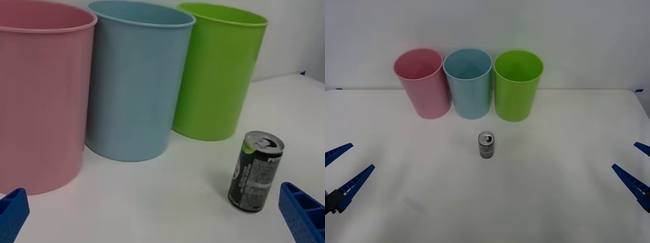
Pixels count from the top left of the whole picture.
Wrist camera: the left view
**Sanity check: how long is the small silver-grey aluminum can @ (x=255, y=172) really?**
around 4.4 inches

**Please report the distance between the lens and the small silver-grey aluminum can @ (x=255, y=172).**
around 16.9 inches

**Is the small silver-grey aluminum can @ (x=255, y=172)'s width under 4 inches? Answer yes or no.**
yes

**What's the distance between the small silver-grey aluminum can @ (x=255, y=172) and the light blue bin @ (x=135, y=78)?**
around 7.8 inches

